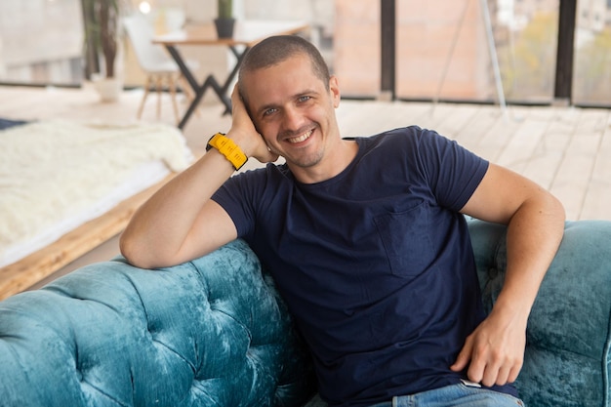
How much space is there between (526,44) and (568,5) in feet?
1.31

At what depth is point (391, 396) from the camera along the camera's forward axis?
158 cm

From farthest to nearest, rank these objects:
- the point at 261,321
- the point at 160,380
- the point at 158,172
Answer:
the point at 158,172 → the point at 261,321 → the point at 160,380

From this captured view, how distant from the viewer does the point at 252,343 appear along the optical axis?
1.73 meters

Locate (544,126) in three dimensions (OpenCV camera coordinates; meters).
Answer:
(1.66, -0.54, 5.45)

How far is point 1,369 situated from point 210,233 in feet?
1.93

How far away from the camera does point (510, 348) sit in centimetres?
158

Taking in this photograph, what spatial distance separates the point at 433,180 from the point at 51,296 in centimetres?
85

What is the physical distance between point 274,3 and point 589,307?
5.52 metres

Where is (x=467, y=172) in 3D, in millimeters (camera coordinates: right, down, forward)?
(357, -69, 1737)

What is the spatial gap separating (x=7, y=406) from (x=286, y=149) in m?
0.84

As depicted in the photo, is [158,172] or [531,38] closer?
[158,172]

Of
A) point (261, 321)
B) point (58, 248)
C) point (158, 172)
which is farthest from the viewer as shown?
point (158, 172)

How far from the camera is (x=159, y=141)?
3979mm

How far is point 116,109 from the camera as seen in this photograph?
6.61 metres

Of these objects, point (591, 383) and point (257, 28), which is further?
point (257, 28)

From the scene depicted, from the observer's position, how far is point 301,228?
174 centimetres

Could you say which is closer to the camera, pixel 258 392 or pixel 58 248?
pixel 258 392

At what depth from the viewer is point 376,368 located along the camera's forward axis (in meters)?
1.63

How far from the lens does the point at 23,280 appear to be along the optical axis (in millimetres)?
2961

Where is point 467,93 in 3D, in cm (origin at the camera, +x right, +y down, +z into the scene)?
(128, -88, 624)

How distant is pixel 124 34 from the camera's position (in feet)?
22.4

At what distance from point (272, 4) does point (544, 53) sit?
7.54 feet
